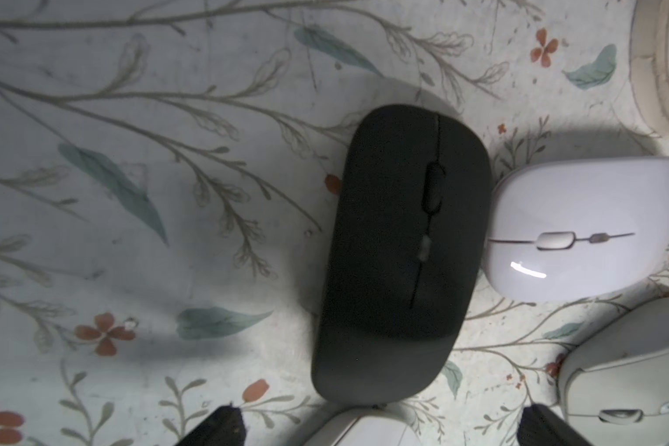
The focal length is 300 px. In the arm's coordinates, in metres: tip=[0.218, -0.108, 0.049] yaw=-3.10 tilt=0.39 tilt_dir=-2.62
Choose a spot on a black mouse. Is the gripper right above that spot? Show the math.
Black mouse: pixel (406, 254)
Going straight down, the gripper lands at: (361, 381)
Offset right in the image ≈ 0.015 m
Offset up in the image ≈ 0.046 m
Image right, in the arm's axes = (cos(yaw), sin(yaw)) = (cos(-3.10), sin(-3.10)) = (-0.999, -0.042)
Image up, in the arm's axes = (-sin(yaw), cos(yaw)) = (0.042, -0.999)
Move = offset right × image right + offset up × image up = 0.015 × (-0.999, -0.042) + 0.046 × (0.042, -0.999) = (-0.013, -0.047) m
Goal = tip + move = (0.218, -0.108) + (-0.013, -0.047) = (0.205, -0.155) m
Length of the move = √((-0.013)² + (-0.047)²) = 0.049 m
Lined up (within 0.02 m)? 0.049 ≥ 0.02, so no
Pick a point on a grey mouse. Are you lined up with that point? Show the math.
Grey mouse: pixel (635, 373)
Going straight down, the gripper lands at: (361, 381)
Offset right in the image ≈ 0.140 m
Offset up in the image ≈ -0.023 m (measured in the arm's xy plane; from this camera angle, the point appears above the landing spot)
Image right, in the arm's axes = (cos(yaw), sin(yaw)) = (cos(-3.10), sin(-3.10)) = (-0.999, -0.042)
Image up, in the arm's axes = (-sin(yaw), cos(yaw)) = (0.042, -0.999)
Move = offset right × image right + offset up × image up = 0.140 × (-0.999, -0.042) + (-0.023) × (0.042, -0.999) = (-0.141, 0.017) m
Goal = tip + move = (0.218, -0.108) + (-0.141, 0.017) = (0.077, -0.091) m
Length of the move = √((-0.141)² + 0.017²) = 0.142 m
Lined up (within 0.02 m)? 0.142 ≥ 0.02, so no
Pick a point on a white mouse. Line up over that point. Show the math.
White mouse: pixel (580, 231)
Going straight down, the gripper lands at: (361, 381)
Offset right in the image ≈ 0.089 m
Offset up in the image ≈ 0.049 m
Image right, in the arm's axes = (cos(yaw), sin(yaw)) = (cos(-3.10), sin(-3.10)) = (-0.999, -0.042)
Image up, in the arm's axes = (-sin(yaw), cos(yaw)) = (0.042, -0.999)
Move = offset right × image right + offset up × image up = 0.089 × (-0.999, -0.042) + 0.049 × (0.042, -0.999) = (-0.087, -0.053) m
Goal = tip + move = (0.218, -0.108) + (-0.087, -0.053) = (0.131, -0.161) m
Length of the move = √((-0.087)² + (-0.053)²) = 0.102 m
Lined up before the move (within 0.02 m)? 0.102 ≥ 0.02, so no
